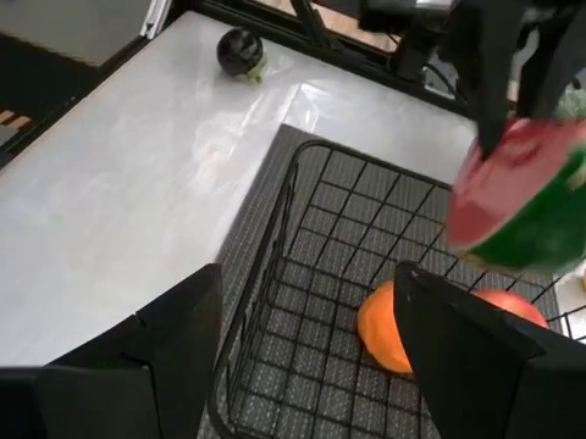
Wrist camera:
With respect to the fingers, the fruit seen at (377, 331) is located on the right.
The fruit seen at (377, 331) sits 31.1 cm from the camera.
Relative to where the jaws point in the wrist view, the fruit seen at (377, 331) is 13.8 cm down.
